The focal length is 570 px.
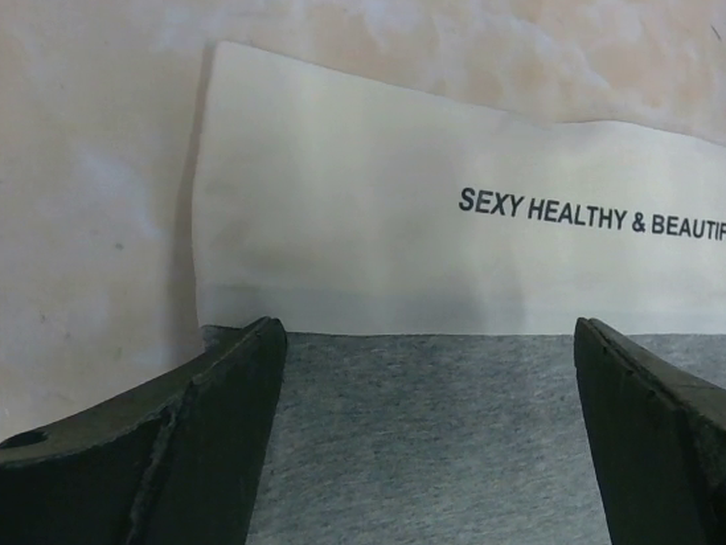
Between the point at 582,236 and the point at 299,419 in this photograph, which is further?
the point at 582,236

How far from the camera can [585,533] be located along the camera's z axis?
188 millimetres

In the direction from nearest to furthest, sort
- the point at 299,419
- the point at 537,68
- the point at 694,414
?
1. the point at 694,414
2. the point at 299,419
3. the point at 537,68

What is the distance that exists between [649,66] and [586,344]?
0.398 ft

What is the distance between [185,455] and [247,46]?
107mm

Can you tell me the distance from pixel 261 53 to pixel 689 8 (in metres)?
0.161

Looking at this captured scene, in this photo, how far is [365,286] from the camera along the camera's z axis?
0.540 ft

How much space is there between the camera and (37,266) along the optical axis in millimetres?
142

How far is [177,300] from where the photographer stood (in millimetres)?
150

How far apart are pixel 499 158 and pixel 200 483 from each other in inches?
4.96

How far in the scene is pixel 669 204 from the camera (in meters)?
0.197

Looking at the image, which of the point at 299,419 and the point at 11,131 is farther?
the point at 299,419

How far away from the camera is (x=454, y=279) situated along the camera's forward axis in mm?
172

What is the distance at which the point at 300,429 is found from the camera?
0.524 ft

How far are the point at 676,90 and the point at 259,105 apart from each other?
15.1 cm

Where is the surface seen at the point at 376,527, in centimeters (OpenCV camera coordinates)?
(0.4, 7.4, 16.7)

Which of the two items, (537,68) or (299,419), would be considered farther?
(537,68)

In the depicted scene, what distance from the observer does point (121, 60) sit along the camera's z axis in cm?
14.6

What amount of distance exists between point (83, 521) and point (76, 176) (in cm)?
9.8

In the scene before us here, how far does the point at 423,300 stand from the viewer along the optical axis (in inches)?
6.68

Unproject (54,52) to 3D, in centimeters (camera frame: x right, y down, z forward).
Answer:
(-7.2, -5.2, 14.2)

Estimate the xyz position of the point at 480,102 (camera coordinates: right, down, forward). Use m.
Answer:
(0.037, -0.053, 0.174)

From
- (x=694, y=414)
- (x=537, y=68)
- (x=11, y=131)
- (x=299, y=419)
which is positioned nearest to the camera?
(x=694, y=414)
